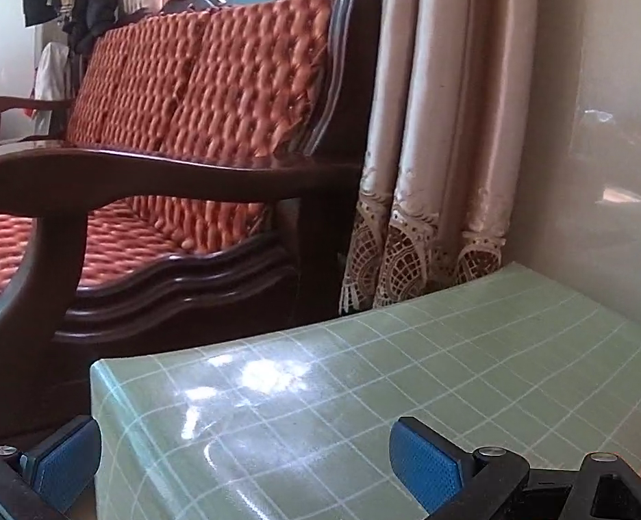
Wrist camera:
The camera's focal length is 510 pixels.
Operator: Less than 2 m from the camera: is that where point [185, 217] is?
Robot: Yep
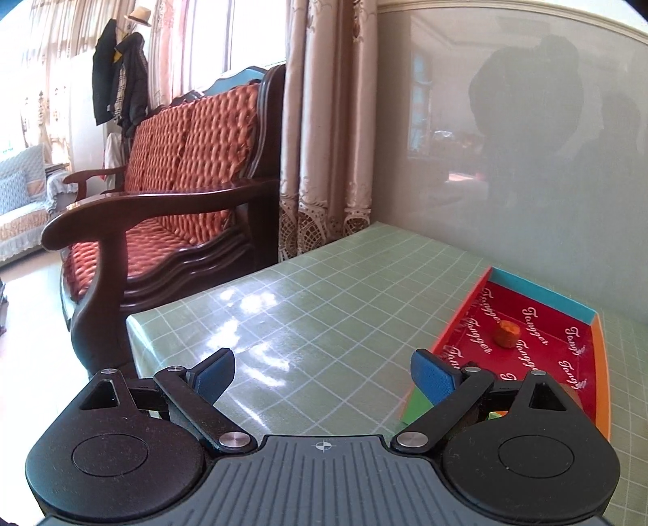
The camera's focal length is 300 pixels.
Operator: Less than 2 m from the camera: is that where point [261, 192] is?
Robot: Yep
